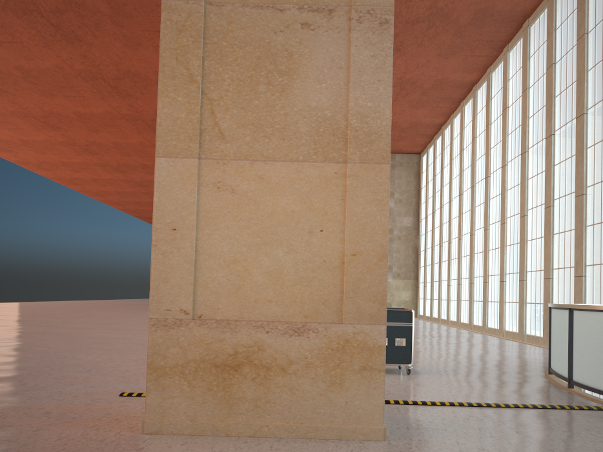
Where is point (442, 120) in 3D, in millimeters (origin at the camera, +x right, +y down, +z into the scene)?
(12333, -9153, 50628)

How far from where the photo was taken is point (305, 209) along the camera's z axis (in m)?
7.39

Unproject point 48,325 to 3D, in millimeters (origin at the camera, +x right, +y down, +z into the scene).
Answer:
(-11950, 4703, 26904)

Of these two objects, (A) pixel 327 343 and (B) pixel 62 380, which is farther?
(B) pixel 62 380

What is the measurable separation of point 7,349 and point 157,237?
11.5m

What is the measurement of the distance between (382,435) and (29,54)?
40340mm

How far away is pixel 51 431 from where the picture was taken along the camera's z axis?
702 centimetres

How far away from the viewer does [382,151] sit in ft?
24.4

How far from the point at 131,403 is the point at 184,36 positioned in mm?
5529

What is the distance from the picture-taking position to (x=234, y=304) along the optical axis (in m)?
7.25

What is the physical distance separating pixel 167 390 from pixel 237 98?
3848 millimetres

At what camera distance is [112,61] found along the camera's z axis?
40237mm

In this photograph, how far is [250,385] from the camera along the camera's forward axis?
23.3 feet

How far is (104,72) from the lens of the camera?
139ft

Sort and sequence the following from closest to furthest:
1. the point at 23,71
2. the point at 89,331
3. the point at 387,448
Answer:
the point at 387,448 → the point at 89,331 → the point at 23,71

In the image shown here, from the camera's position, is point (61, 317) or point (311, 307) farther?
point (61, 317)

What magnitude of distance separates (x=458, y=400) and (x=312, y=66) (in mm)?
6284

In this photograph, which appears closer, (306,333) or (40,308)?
(306,333)

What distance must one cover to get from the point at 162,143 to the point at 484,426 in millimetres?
5909

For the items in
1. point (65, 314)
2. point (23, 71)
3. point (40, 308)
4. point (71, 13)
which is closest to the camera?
point (71, 13)

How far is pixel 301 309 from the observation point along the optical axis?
7.23 m

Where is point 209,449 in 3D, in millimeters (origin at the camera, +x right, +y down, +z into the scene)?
(-1055, 2561, 6377)

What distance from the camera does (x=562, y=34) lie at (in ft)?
91.5
